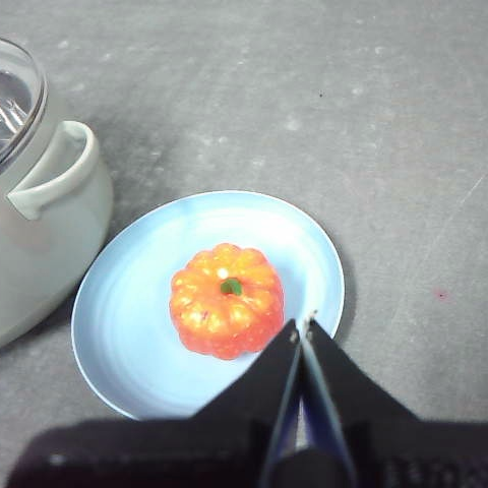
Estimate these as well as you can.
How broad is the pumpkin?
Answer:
Somewhere near 7.6 centimeters.
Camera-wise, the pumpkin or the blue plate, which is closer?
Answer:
The pumpkin, it seems.
